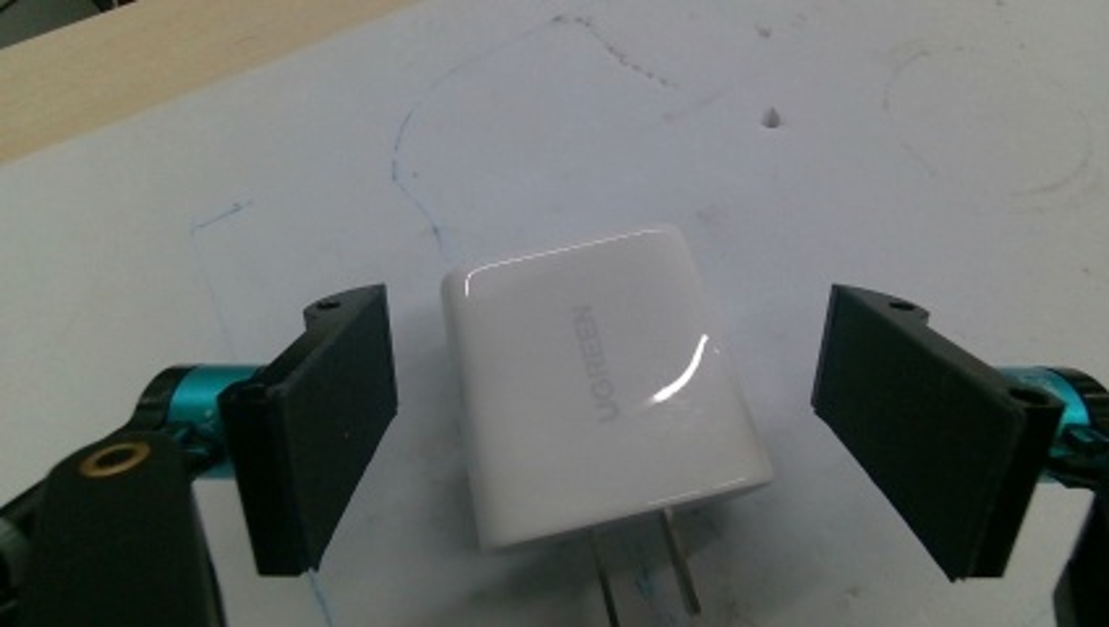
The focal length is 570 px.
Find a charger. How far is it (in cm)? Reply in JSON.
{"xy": [610, 437], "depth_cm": 9.0}
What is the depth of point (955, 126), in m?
0.15
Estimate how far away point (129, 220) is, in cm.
14.1
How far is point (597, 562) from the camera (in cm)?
10.0
